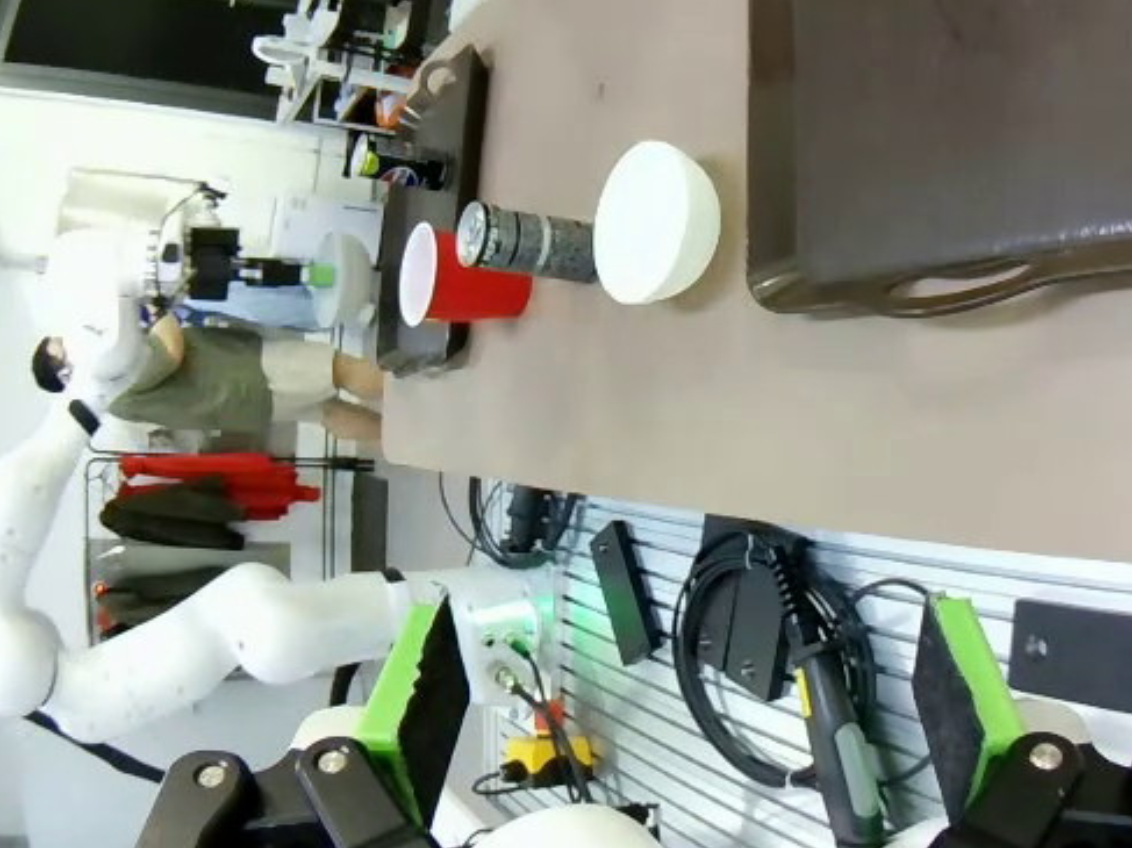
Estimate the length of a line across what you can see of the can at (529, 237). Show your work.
True size ≈ 4.4 cm
Edge pixels: (525, 270), (533, 214)
Size in the image = √((533 - 525)² + (270 - 214)²) = 57 px
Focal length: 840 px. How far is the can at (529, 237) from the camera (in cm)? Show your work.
Depth = focal length × true size / size in the image = 840 × 4.4 / 57 = 64.8 cm
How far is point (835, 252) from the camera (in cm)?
48.0
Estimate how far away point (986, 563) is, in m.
0.544
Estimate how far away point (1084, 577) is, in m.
0.480
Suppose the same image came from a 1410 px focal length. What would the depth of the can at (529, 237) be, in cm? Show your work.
Depth = focal length × true size / size in the image = 1410 × 4.4 / 57 = 108.8 cm
